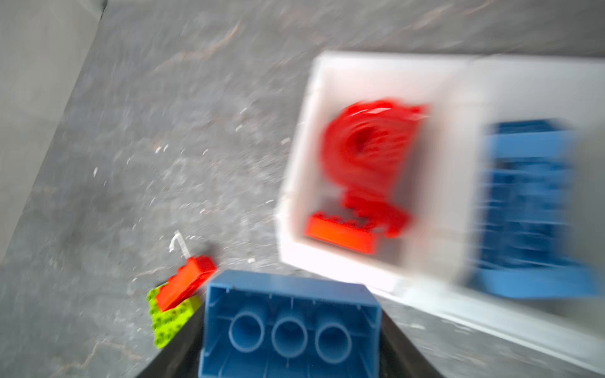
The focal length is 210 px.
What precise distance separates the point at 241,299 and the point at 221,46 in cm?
37.0

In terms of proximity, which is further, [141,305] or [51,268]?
[51,268]

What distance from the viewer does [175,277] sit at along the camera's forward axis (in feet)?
0.790

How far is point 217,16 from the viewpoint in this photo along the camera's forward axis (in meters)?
0.349

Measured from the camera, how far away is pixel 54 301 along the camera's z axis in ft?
1.064

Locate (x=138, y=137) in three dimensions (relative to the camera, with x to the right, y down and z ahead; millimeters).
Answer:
(-247, -78, 344)

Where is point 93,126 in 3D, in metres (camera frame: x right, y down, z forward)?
(-0.354, -0.106, 0.381)

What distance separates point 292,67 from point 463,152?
22.9 centimetres

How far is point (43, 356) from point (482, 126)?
58.8 cm

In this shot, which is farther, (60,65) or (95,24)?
(95,24)

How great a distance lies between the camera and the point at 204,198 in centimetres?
28.8

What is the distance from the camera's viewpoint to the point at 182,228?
28.8 cm

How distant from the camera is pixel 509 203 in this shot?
6.88 inches

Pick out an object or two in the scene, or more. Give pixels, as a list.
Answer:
- clamped blue brick (291, 294)

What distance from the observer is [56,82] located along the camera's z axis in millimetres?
460

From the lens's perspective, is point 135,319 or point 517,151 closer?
point 517,151

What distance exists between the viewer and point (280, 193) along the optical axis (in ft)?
0.852

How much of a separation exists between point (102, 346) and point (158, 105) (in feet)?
1.103
